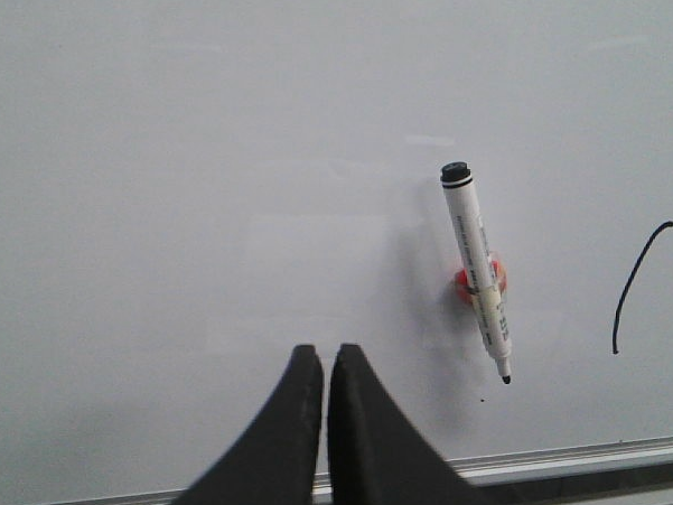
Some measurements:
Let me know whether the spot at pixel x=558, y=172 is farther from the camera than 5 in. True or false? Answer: true
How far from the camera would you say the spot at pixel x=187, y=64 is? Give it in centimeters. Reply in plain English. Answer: The spot at pixel x=187, y=64 lies at roughly 24.5 cm from the camera.
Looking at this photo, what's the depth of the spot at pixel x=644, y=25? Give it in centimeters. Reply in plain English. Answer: The spot at pixel x=644, y=25 is at a depth of 29.6 cm.
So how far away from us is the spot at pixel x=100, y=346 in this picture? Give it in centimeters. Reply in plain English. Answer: The spot at pixel x=100, y=346 lies at roughly 27.6 cm from the camera.
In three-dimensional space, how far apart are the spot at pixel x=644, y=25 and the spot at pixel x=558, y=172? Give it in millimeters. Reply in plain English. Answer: The 3D distance between the spot at pixel x=644, y=25 and the spot at pixel x=558, y=172 comes to 89 mm.
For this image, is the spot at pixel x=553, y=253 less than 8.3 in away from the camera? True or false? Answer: false
